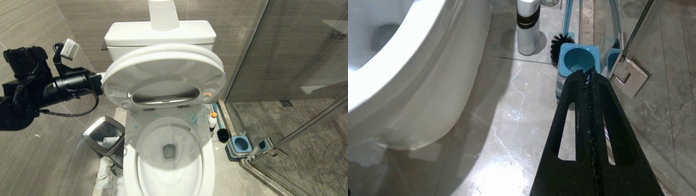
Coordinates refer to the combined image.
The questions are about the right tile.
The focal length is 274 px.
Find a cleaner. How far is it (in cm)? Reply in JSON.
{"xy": [528, 11], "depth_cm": 72.4}
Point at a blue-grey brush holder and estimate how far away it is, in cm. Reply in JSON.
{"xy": [577, 60], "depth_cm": 73.1}
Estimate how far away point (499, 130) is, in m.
0.750
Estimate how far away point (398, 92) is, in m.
0.399
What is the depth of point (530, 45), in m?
0.836
